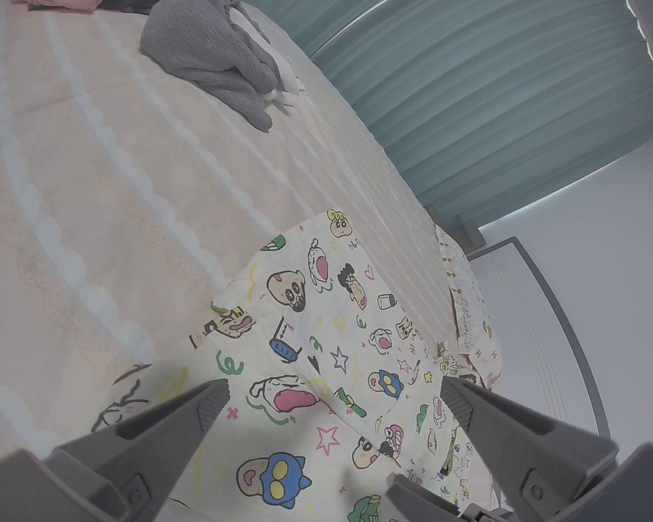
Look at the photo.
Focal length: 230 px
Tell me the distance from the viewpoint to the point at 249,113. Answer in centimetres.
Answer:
Depth: 27.7 centimetres.
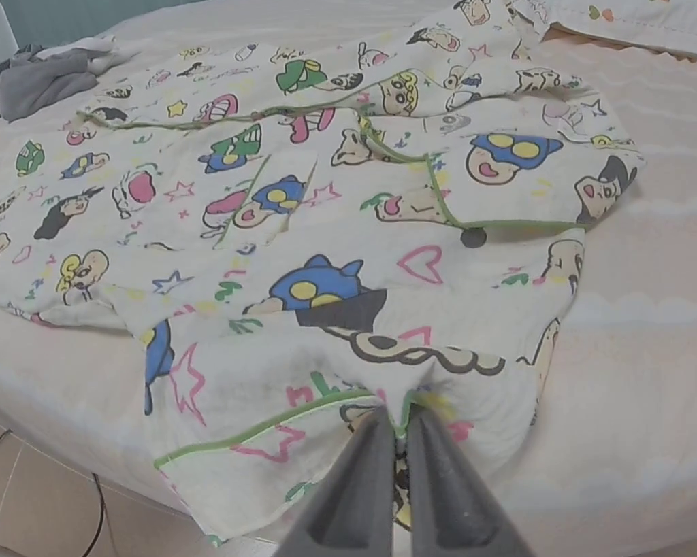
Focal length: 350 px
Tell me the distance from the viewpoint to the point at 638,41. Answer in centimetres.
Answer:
Depth: 35.7 centimetres.
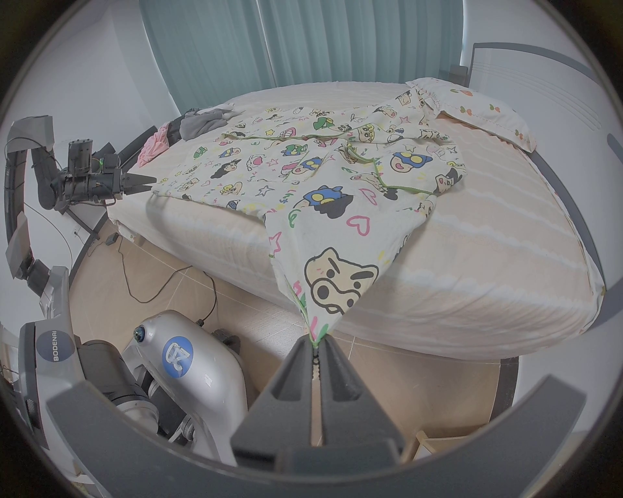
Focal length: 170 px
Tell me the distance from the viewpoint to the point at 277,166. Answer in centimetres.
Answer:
Depth: 26.2 centimetres.
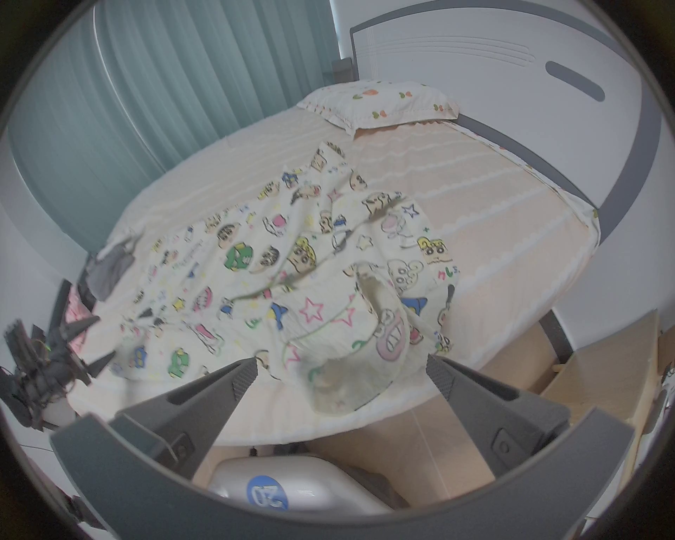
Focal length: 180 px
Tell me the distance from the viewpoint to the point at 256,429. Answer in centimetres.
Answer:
Depth: 15.2 centimetres.
